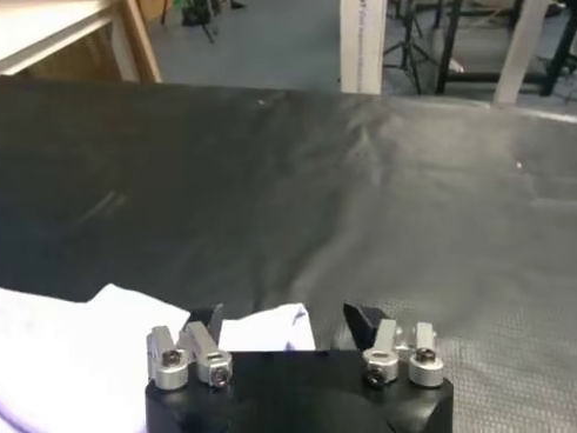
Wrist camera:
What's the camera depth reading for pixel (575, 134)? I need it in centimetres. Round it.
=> The photo places pixel (575, 134) at a depth of 39 centimeters.
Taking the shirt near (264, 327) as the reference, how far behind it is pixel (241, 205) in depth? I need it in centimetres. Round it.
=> The distance from the camera to pixel (241, 205) minus the distance to the shirt near (264, 327) comes out to 9 centimeters.
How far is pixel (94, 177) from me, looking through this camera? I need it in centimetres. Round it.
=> Looking through the camera, pixel (94, 177) is about 40 centimeters away.
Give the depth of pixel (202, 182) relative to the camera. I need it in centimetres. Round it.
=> Pixel (202, 182) lies at roughly 38 centimeters from the camera.
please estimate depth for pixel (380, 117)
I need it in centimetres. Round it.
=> In camera coordinates, pixel (380, 117) has a depth of 44 centimeters.
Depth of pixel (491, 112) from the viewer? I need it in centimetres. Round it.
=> Pixel (491, 112) lies at roughly 43 centimeters from the camera.
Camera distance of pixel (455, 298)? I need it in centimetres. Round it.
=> Along the camera's viewing axis, pixel (455, 298) is 27 centimeters out.
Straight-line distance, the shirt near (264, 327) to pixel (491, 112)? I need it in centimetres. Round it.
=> In the real scene, the shirt near (264, 327) and pixel (491, 112) are separated by 34 centimeters, point to point.
